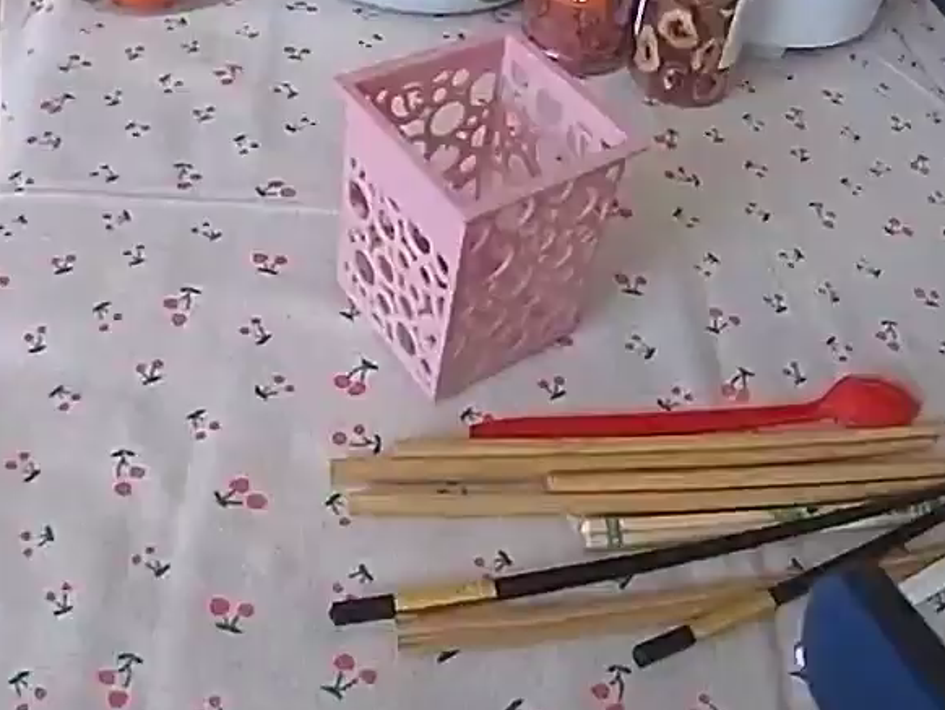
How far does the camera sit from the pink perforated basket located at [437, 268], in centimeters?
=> 31.9 cm
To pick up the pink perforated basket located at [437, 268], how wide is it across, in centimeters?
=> 9.5 cm
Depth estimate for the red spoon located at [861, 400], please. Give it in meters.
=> 0.357 m
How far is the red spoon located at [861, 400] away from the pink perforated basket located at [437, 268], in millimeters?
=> 181 mm
